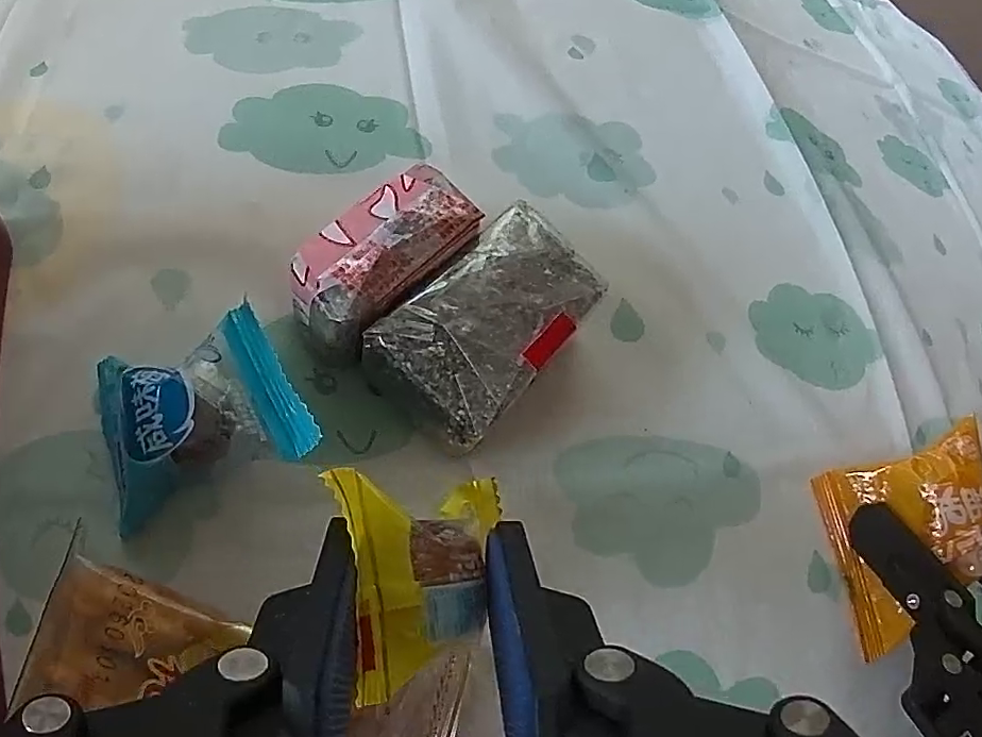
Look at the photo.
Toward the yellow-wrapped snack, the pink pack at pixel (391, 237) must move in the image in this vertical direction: down.
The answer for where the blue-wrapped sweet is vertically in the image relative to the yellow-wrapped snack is up.
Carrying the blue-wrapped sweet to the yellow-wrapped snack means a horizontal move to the right in the frame.
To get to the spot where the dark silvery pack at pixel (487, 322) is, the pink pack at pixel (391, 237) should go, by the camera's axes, 23mm to the right, 20mm down and 1mm forward.
